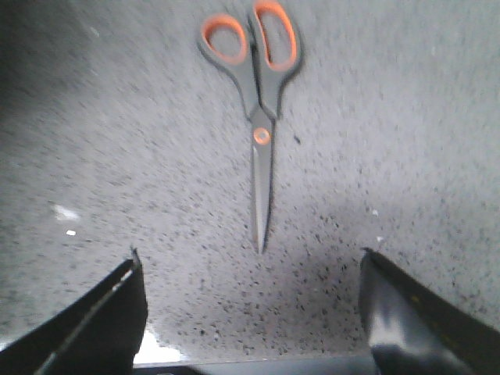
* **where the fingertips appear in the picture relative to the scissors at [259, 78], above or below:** below
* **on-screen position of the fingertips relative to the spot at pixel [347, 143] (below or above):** below
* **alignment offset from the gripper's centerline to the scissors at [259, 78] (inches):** 0.3 to the right and 1.7 up
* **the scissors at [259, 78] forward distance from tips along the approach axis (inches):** 7.3
